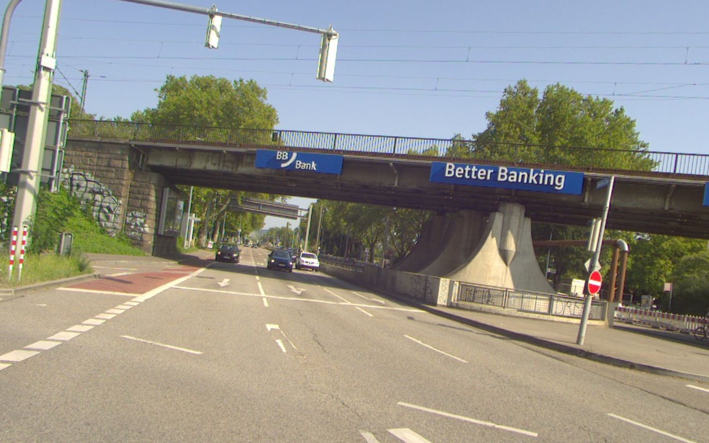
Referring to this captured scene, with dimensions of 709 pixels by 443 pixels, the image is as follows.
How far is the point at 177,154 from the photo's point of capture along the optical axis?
31660mm

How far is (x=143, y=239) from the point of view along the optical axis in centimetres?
3099

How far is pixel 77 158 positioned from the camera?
109ft

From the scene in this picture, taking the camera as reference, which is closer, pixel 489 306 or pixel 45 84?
pixel 45 84

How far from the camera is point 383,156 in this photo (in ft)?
86.3

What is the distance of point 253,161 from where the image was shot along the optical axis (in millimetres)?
29444

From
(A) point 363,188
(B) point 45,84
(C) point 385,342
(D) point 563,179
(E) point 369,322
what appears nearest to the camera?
(C) point 385,342

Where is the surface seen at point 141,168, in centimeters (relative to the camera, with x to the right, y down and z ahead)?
(-1257, -295, 3233)

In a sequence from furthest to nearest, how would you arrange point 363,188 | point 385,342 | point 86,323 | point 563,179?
point 363,188, point 563,179, point 385,342, point 86,323

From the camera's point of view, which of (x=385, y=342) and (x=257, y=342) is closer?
(x=257, y=342)

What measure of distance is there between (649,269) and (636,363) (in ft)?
162

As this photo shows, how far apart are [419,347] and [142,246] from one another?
24.9 m

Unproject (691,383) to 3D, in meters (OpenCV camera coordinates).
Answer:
(6.69, 3.07, 9.50)

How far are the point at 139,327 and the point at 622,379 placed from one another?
8.71 metres

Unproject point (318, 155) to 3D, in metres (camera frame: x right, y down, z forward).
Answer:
(-1.73, -3.14, 26.39)

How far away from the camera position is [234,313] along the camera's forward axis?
11951 millimetres

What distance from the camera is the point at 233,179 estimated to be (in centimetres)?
3206

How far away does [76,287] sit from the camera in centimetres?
1327

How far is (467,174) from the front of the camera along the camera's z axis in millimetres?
23131

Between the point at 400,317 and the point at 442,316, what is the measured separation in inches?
109

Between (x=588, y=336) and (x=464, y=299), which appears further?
(x=464, y=299)

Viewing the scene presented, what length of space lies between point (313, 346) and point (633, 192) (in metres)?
18.2

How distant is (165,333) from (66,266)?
26.7 feet
